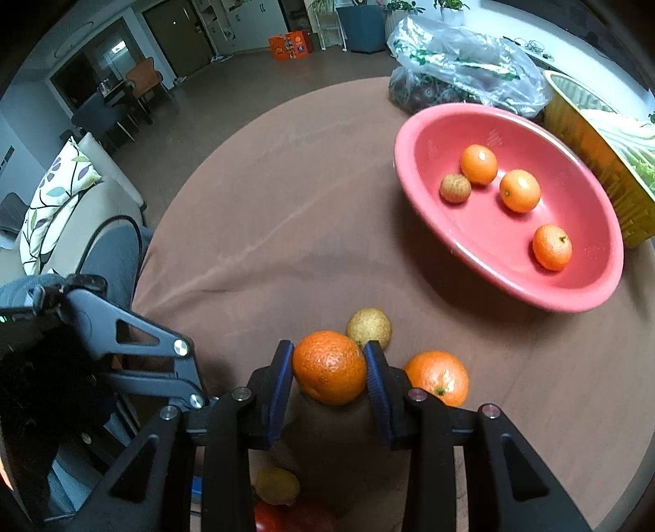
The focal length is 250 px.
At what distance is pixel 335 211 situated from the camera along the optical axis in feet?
0.667

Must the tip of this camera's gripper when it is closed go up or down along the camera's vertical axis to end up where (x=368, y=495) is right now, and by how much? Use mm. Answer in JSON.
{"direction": "down", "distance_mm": 95}

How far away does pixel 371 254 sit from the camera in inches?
7.13

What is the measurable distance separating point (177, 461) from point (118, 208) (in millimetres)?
1173

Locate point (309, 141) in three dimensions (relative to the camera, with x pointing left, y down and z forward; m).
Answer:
(0.022, -0.164, 0.256)

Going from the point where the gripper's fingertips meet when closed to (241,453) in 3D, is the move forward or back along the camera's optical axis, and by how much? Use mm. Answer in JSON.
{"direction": "back", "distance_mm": 73}

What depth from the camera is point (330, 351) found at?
0.112 meters

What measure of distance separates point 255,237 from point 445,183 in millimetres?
165

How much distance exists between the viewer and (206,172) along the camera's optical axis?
0.275 meters

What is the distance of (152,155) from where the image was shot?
4.677 feet

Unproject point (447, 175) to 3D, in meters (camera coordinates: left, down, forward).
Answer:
(-0.096, -0.088, 0.173)

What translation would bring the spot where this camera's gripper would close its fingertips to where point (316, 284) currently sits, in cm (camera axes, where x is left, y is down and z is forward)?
(0.9, -3.7, 5.0)

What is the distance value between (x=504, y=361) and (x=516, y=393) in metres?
0.025

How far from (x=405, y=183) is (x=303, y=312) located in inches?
4.21

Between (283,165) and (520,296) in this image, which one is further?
(283,165)

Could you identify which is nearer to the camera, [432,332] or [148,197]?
[432,332]

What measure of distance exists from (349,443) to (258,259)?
152mm

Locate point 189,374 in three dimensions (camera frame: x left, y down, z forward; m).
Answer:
(0.071, 0.046, 0.108)

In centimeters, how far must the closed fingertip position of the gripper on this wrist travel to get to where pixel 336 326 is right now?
3.7

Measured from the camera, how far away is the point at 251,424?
0.068 meters

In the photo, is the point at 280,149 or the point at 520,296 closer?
the point at 520,296

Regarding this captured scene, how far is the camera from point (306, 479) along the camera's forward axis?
4.93 inches

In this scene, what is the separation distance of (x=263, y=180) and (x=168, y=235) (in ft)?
0.410

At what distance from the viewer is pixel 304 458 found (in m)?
0.132

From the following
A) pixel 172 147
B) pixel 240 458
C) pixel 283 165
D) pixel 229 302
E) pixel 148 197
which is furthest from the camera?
pixel 172 147

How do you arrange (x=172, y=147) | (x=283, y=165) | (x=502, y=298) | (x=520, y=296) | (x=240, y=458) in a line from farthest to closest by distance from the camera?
(x=172, y=147) > (x=283, y=165) > (x=502, y=298) > (x=520, y=296) > (x=240, y=458)

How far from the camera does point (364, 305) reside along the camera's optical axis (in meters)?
0.167
